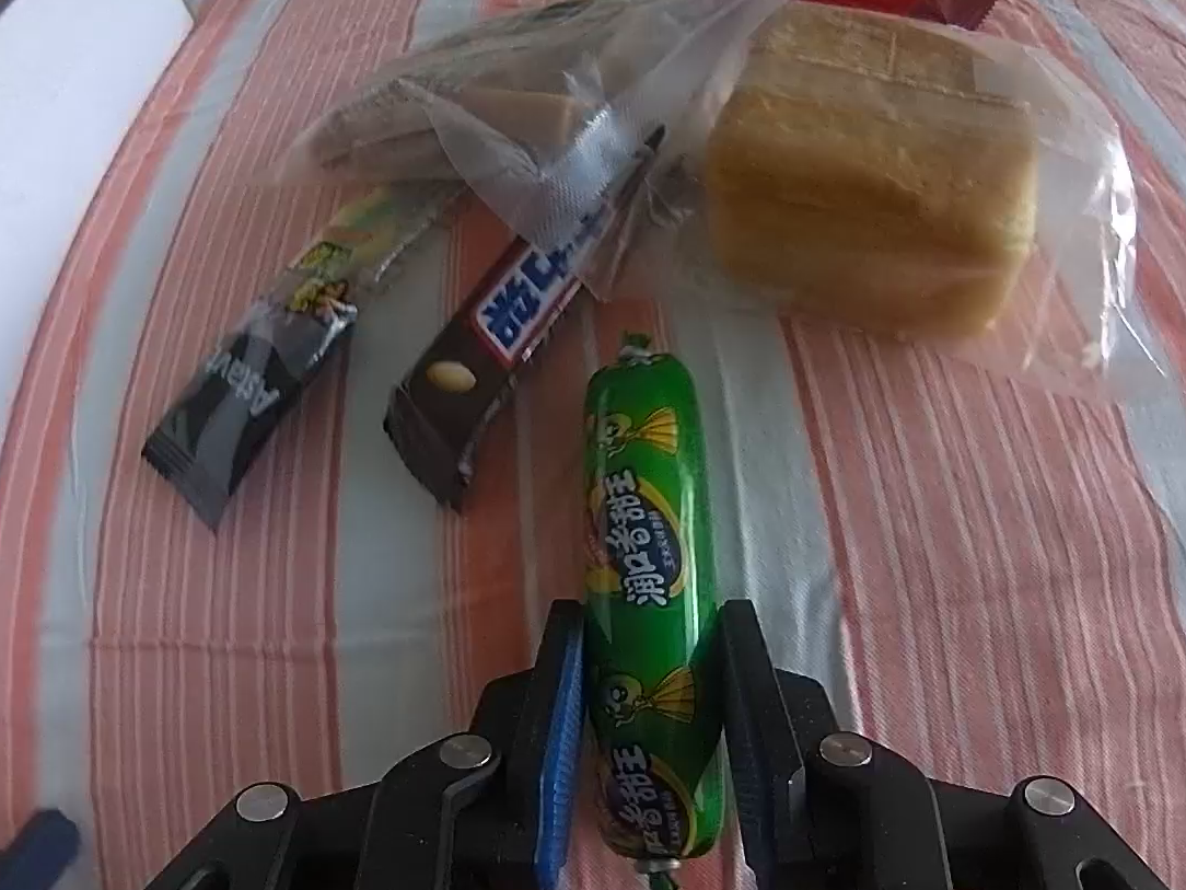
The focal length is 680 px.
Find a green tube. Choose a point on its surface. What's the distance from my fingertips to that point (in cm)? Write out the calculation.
Where the fingertips would meet: at (649, 636), depth ≈ 12.9 cm
Green tube: at (650, 542), depth ≈ 11.2 cm
Ahead = object depth − fingertip depth = 11.2 − 12.9 = -1.7 cm
Right of the fingertips ≈ 0.0 cm
Down from the fingertips ≈ -2.1 cm
Total distance = √(ahead² + right² + down²) = √((-1.7)² + 0.0² + (-2.1)²) = 2.7 cm
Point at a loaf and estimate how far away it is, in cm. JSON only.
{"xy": [869, 161], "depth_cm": 11.5}
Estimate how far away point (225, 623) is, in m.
0.134
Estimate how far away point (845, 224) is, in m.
0.123
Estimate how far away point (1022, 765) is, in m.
0.111
